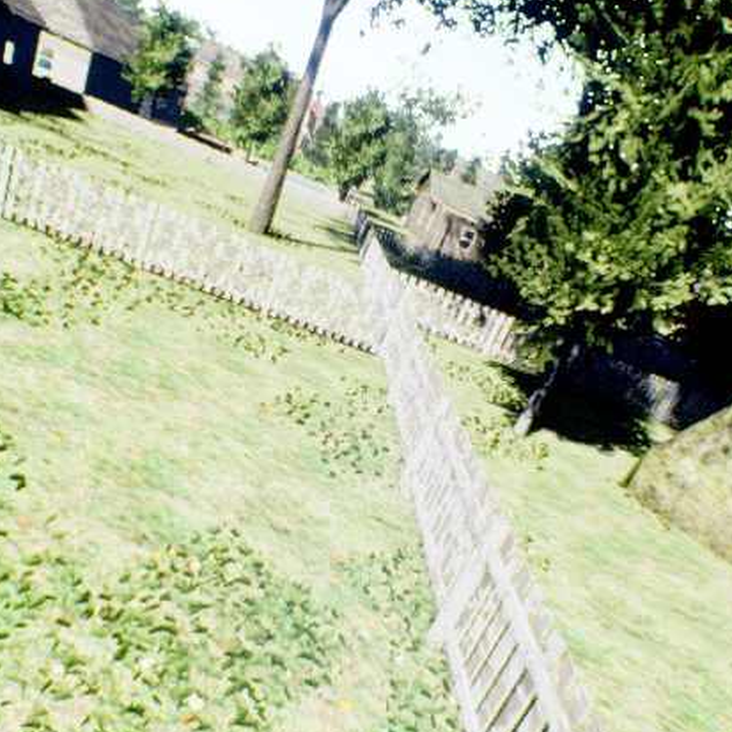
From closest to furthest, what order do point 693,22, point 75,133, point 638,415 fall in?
point 693,22
point 638,415
point 75,133

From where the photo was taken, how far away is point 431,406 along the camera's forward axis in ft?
23.4

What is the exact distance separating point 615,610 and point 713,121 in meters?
7.01

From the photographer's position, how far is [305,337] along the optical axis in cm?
1107

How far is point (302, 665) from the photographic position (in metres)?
4.05

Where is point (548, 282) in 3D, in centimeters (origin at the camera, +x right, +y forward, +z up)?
(291, 891, 132)

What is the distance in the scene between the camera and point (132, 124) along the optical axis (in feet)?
118

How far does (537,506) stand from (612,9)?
24.4 feet

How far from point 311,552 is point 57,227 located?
862 centimetres

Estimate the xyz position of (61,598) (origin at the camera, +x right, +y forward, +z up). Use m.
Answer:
(-2.04, 3.86, -1.56)

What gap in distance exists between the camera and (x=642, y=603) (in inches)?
264

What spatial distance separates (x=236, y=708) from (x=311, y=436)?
401cm

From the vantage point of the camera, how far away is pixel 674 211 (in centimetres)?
858

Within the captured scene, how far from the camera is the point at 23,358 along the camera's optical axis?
648cm

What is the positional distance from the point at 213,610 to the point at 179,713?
85 centimetres

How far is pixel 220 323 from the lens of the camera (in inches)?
393

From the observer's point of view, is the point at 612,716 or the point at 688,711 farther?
the point at 688,711

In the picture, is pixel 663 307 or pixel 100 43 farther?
pixel 100 43

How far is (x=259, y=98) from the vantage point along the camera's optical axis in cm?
3685

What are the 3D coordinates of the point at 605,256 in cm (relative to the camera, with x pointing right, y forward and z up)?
(350, 816, 160)

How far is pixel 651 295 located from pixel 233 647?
297 inches

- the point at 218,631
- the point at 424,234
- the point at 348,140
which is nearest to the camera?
the point at 218,631

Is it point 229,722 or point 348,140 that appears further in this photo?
point 348,140
